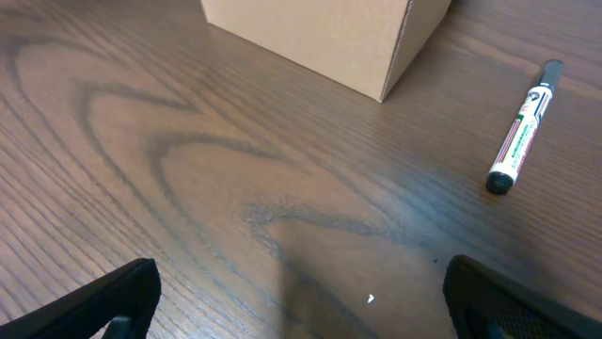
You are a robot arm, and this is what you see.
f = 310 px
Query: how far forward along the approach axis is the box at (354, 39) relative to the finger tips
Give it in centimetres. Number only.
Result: 15.5
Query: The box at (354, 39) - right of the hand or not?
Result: yes
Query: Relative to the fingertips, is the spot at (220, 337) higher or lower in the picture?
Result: lower
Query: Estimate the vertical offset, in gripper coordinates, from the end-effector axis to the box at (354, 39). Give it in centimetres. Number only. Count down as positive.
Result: -6.5
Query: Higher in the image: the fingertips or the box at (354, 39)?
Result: the box at (354, 39)
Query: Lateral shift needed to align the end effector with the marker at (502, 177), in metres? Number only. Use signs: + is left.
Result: -0.129
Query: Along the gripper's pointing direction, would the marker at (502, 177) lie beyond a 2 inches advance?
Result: yes
